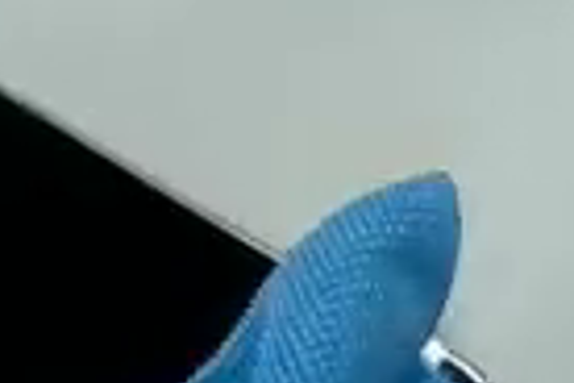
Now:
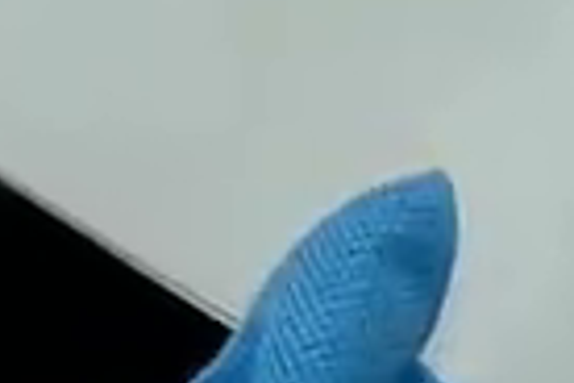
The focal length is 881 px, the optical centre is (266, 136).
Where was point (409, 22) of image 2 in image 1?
out of view
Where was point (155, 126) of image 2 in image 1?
[154, 61]
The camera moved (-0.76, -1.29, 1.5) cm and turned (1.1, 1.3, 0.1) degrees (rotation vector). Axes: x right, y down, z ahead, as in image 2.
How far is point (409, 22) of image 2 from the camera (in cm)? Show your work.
Match in image 1: out of view, so can't triangulate
Estimated depth ≈ 26.3 cm
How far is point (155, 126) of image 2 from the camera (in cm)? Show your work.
Match in image 1: (154, 61)
Lens distortion: small
Without the rotation = (154, 61) rotated by (-1.1, -1.3, -0.1) degrees = (134, 78)
Shift in y = 78 - 126 = -48 px
Pixels from centre = 78 - 136 = -58 px
Depth = (focal length * move down - pixels from centre * move ahead) / shift = (881 * (-1.29) - (-58) * 1.5) / (-48) = (-1136.49 - (-87)) / (-48) = -1049.49 / (-48) = 21.9 cm
